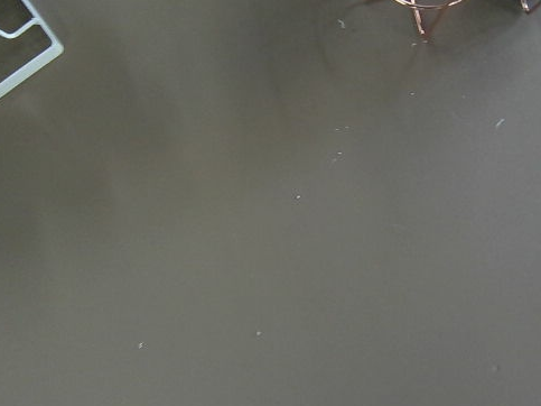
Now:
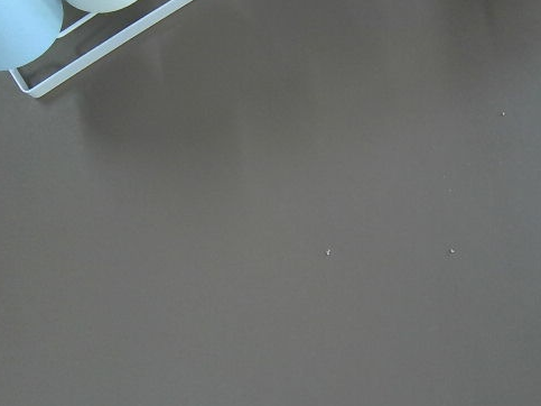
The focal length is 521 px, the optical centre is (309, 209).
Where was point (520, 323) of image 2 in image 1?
[325, 395]
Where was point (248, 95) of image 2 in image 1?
[48, 200]
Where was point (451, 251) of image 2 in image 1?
[257, 334]
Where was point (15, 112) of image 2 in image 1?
out of view
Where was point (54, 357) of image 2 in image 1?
out of view
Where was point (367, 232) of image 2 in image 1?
[176, 324]
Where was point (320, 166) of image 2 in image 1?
[126, 264]
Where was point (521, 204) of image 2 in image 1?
[320, 283]
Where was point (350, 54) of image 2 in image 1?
[146, 150]
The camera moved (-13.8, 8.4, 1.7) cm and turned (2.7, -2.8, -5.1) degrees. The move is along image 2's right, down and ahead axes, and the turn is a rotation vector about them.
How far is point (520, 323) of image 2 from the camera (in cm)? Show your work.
Match in image 1: (325, 395)
Lens distortion: small
Without the rotation = (325, 395) rotated by (-2.7, 2.8, 5.1) degrees = (333, 425)
Parallax in x = 333 - 520 = -187 px
Pixels from centre = 333 - 309 = 24 px
Depth = (focal length * move right - pixels from centre * move ahead) / parallax = (521 * (-13.8) - 24 * 1.7) / (-187) = (-7189.8 - 40.8) / (-187) = -7230.6 / (-187) = 38.7 cm
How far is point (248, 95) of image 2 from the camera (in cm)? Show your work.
Match in image 1: (48, 200)
Lens distortion: small
Without the rotation = (48, 200) rotated by (-2.7, 2.8, 5.1) degrees = (80, 203)
Parallax in x = 80 - 248 = -168 px
Pixels from centre = 80 - 309 = -229 px
Depth = (focal length * move right - pixels from centre * move ahead) / parallax = (521 * (-13.8) - (-229) * 1.7) / (-168) = (-7189.8 - (-389.3)) / (-168) = -6800.5 / (-168) = 40.5 cm
